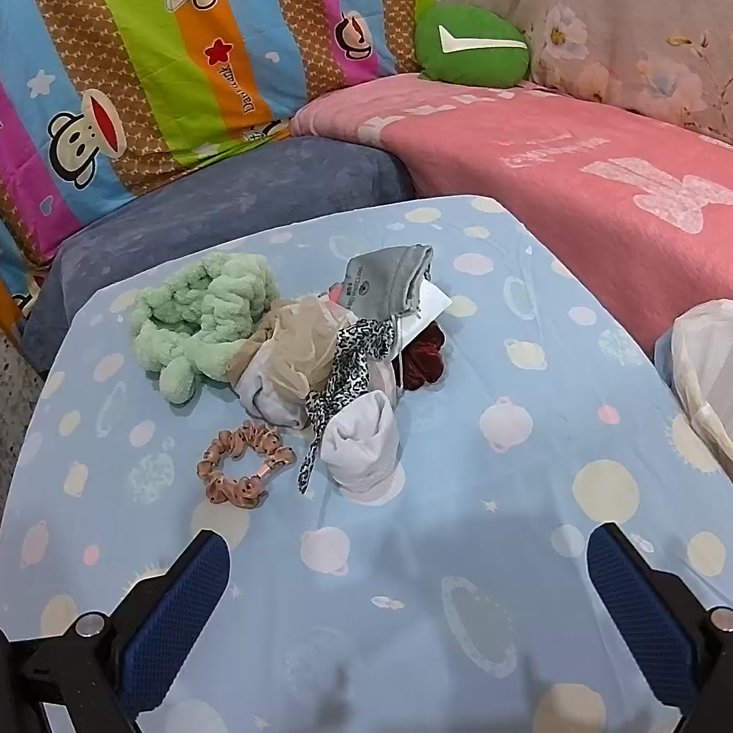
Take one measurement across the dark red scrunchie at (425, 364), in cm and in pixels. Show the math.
True size ≈ 4.6 cm
Edges: (423, 329), (423, 385)
Size in pixels = 385 − 329 = 56 px
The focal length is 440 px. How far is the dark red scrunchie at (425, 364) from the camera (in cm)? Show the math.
Distance = focal length × true size / size in pixels = 440 × 4.6 / 56 = 36.1 cm
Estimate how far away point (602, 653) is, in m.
0.22
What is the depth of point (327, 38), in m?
0.85
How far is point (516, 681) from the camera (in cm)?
21.7
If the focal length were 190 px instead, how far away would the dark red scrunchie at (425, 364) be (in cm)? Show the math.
Distance = focal length × true size / size in pixels = 190 × 4.6 / 56 = 15.6 cm
